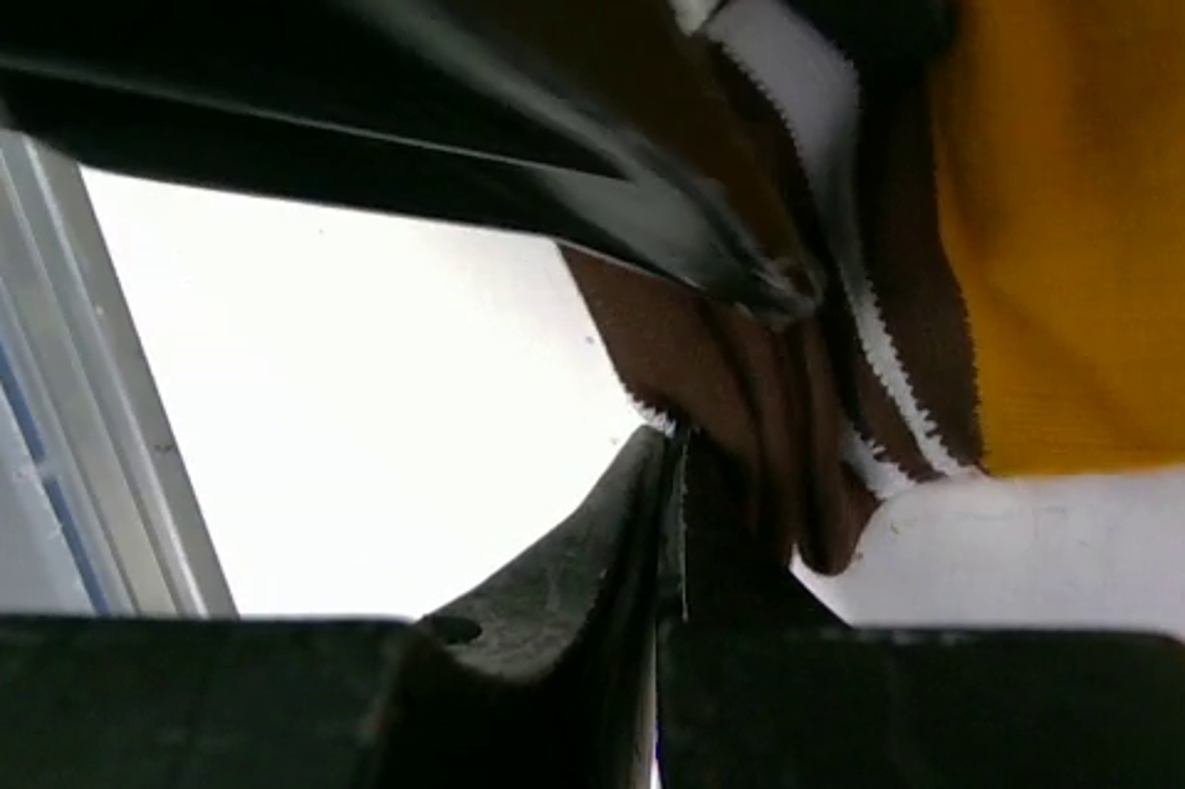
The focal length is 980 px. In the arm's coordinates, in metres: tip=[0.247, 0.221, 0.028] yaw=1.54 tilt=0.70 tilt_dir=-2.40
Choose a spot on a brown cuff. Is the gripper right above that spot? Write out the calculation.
Brown cuff: at (760, 396)
Where the gripper would land: (730, 405)
Error right in the picture ≈ 0.015 m
Error up in the picture ≈ 0.012 m
Picture right, in the arm's axes = (cos(yaw), sin(yaw)) = (cos(1.54), sin(1.54)) = (0.031, 1.000)
Picture up, in the arm's axes = (-sin(yaw), cos(yaw)) = (-1.000, 0.031)
Move = error right × picture right + error up × picture up = 0.015 × (0.031, 1.000) + 0.012 × (-1.000, 0.031) = (-0.012, 0.015) m
Target = tip + move = (0.247, 0.221) + (-0.012, 0.015) = (0.235, 0.236) m
Distance to move = √((-0.012)² + 0.015²) = 0.019 m
Lined up (within 0.02 m)? 0.019 < 0.02, so yes
